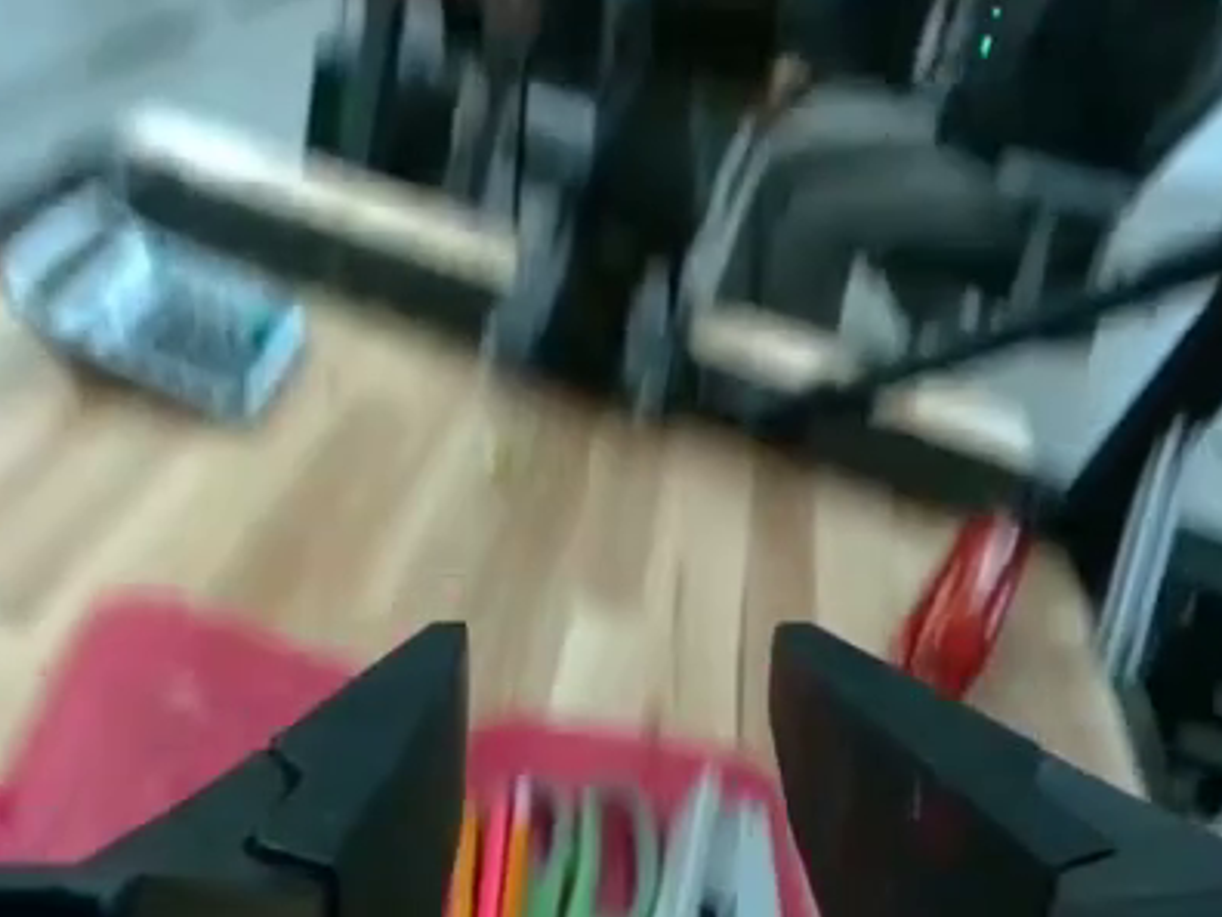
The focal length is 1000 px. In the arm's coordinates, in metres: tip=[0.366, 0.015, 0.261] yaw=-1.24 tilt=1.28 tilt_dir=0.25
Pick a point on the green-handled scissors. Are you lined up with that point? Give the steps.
Green-handled scissors: pixel (606, 881)
Going straight down, the gripper lands: below the picture
Offset right in the picture: about 0.082 m
Offset up in the picture: about 0.147 m
Picture right, in the arm's axes = (cos(yaw), sin(yaw)) = (cos(-1.24), sin(-1.24)) = (0.325, -0.946)
Picture up, in the arm's axes = (-sin(yaw), cos(yaw)) = (0.946, 0.325)
Move = offset right * picture right + offset up * picture up = 0.082 * (0.325, -0.946) + 0.147 * (0.946, 0.325) = (0.166, -0.030) m
New position = tip + move = (0.366, 0.015) + (0.166, -0.030) = (0.532, -0.015) m
Length of the move = sqrt(0.166^2 + (-0.030)^2) = 0.169 m
Lined up (within 0.02 m)? 0.169 >= 0.02, so no
